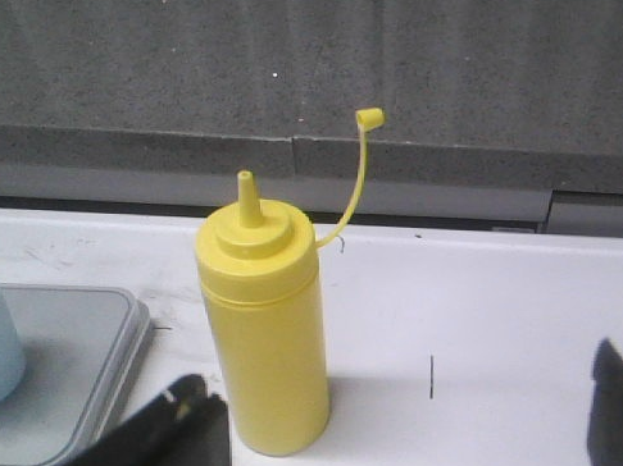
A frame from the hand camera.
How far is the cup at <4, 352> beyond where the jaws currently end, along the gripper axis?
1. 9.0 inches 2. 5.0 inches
1. 9.0 inches
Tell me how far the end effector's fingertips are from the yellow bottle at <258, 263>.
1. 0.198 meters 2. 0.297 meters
1. 0.198 meters
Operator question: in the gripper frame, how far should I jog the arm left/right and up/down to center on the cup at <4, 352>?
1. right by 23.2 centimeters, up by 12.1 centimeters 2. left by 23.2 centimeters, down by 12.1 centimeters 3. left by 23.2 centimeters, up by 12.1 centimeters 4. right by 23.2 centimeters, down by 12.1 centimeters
2. left by 23.2 centimeters, down by 12.1 centimeters
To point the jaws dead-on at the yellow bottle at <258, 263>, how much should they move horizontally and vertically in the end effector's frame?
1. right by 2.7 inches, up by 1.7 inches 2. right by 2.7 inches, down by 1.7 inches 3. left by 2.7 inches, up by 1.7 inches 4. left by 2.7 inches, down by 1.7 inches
4. left by 2.7 inches, down by 1.7 inches
